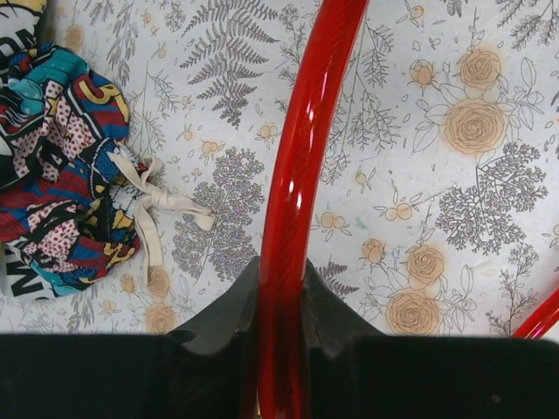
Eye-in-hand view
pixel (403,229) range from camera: 11.2 inches
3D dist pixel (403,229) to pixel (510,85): 4.9 inches
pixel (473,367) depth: 1.2 inches
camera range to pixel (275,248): 3.9 inches
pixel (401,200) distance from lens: 11.3 inches
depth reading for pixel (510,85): 10.2 inches
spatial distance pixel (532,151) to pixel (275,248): 9.4 inches
